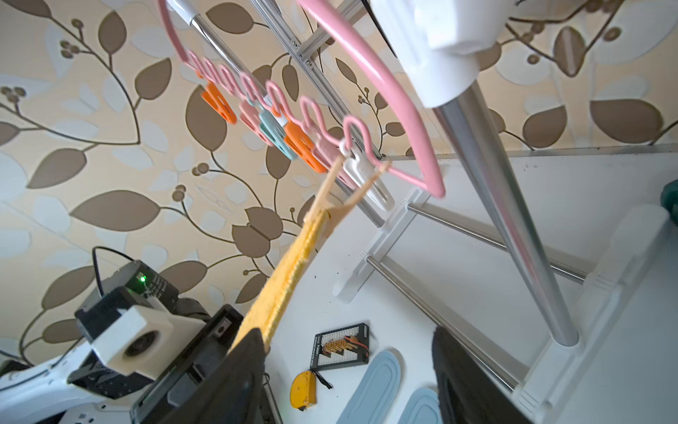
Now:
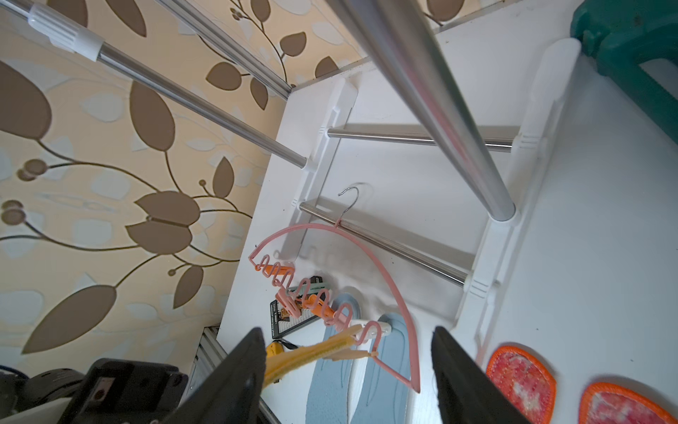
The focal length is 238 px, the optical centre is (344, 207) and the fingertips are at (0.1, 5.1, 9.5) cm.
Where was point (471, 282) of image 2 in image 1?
[521, 392]
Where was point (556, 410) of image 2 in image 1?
out of view
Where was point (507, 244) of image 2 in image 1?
[566, 370]
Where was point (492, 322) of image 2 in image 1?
out of view
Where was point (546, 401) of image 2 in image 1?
out of view
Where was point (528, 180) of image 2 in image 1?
[596, 316]
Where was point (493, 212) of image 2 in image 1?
[556, 334]
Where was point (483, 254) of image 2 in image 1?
[538, 370]
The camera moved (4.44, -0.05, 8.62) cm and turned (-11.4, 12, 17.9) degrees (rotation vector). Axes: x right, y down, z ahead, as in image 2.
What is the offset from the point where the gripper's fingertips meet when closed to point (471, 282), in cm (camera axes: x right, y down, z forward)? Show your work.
In image 1: (521, 392)
Lens distortion: small, but non-square pixels can throw off triangulation
Depth by eye ≈ 25.6 cm
Right of the camera ≈ 13.7 cm
Down from the camera ≈ 7.5 cm
Offset = (right, down, depth) - fingertips = (13.7, 7.5, 25.6) - (0.1, 5.1, 9.5) = (13.6, 2.4, 16.1) cm
Would closing now pinch that exact spot? no
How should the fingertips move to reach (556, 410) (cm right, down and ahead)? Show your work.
In image 1: out of view, so can't triangulate
Depth by eye ≈ 22.2 cm
Right of the camera ≈ 19.8 cm
Down from the camera ≈ 17.7 cm
Offset = (right, down, depth) - fingertips = (19.8, 17.7, 22.2) - (0.1, 5.1, 9.5) = (19.7, 12.6, 12.7) cm
Would closing now pinch that exact spot? no
